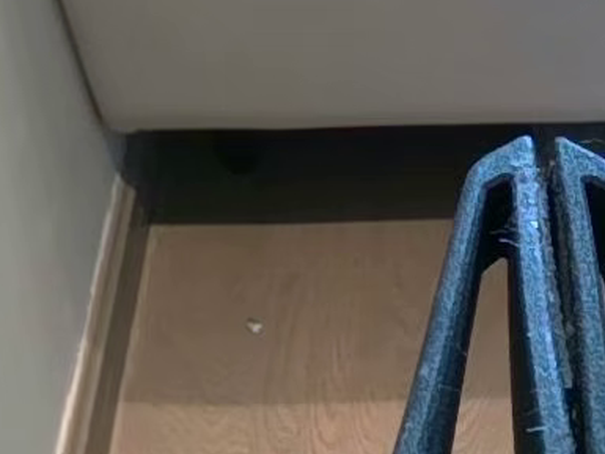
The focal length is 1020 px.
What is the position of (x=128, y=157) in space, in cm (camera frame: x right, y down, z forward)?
(-16.0, -6.5, 100.6)

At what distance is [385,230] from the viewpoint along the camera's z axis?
1019 millimetres

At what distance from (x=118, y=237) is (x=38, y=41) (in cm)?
23.2

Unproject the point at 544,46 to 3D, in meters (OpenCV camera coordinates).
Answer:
(0.201, -0.150, 0.831)

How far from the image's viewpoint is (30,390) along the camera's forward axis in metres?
0.75

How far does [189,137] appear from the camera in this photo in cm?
112.6

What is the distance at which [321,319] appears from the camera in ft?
3.13

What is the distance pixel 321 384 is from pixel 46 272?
0.843 ft

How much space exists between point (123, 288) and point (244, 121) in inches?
7.53

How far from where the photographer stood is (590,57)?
837 millimetres

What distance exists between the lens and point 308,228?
1028mm

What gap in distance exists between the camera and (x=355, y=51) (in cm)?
84.3

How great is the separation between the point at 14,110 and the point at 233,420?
0.32 m

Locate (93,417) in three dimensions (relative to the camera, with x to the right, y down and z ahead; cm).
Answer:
(-16.4, 15.4, 86.0)

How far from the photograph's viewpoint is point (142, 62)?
0.86m

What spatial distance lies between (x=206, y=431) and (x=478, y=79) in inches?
14.84

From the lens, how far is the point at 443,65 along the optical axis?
851mm

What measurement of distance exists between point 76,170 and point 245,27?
18.1cm
